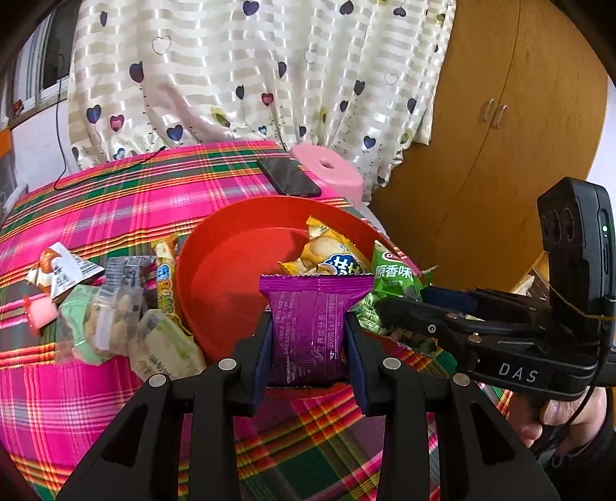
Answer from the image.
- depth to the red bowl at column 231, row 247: 262 mm.
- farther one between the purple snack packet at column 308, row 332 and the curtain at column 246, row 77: The curtain.
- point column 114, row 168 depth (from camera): 366 mm.
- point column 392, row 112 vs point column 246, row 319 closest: Point column 246, row 319.
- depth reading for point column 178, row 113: 450 mm.
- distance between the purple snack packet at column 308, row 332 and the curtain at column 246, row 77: 688 mm.
